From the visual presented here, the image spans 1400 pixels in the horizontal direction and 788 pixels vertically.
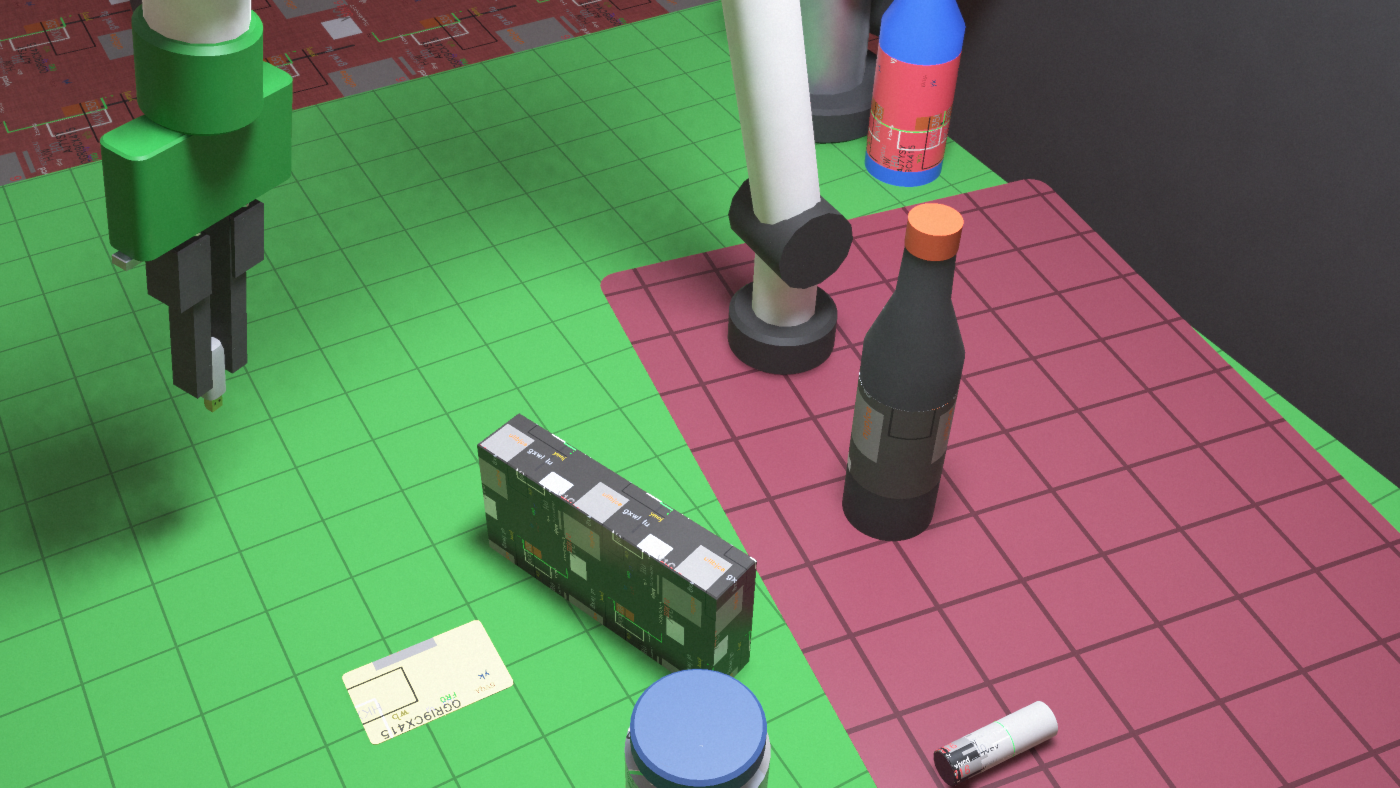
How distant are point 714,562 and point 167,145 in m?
0.35

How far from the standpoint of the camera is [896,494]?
85.9 cm

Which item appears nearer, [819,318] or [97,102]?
[819,318]

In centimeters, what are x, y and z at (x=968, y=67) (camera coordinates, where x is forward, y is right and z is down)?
(159.1, 30.8, -37.5)

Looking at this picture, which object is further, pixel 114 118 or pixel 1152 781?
pixel 114 118

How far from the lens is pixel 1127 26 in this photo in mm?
1356

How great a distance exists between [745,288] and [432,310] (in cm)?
23.8

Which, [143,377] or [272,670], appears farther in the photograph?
[143,377]

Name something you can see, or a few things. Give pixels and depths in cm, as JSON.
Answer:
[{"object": "battery", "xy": [995, 743], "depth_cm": 75.7}, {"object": "box", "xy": [617, 551], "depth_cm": 77.6}]

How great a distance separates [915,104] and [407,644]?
0.60 m

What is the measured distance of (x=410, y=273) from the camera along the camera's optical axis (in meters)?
1.08

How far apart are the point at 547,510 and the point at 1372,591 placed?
1.693 ft

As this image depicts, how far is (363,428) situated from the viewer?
0.95 meters

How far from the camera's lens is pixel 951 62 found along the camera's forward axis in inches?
43.74

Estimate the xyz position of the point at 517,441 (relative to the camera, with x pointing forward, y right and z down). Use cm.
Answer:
(81.7, -10.8, 2.8)

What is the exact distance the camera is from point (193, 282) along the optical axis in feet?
2.32

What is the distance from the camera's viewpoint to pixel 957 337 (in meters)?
0.80

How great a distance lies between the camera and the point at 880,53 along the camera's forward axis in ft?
3.69
